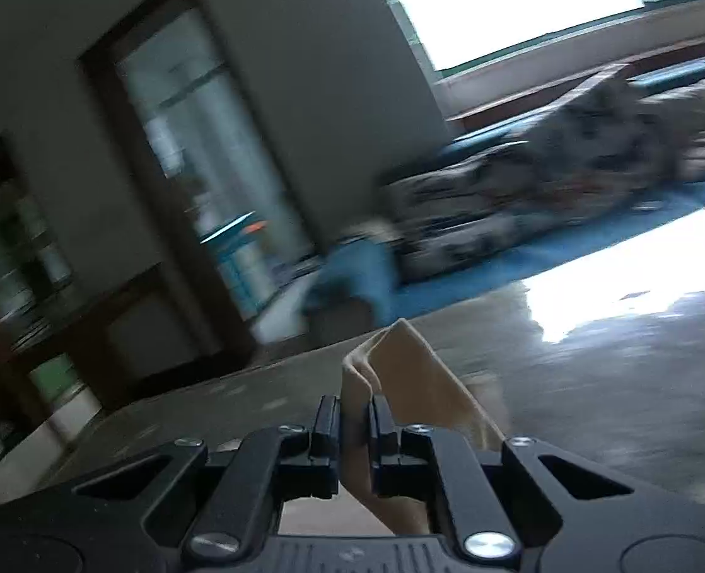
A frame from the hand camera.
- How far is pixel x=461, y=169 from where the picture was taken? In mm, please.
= 1731
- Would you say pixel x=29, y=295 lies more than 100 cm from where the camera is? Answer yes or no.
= Yes.
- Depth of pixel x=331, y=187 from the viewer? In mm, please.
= 2114
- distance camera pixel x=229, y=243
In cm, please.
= 333.9
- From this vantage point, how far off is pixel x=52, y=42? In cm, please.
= 205.0
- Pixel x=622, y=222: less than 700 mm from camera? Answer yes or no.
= No.
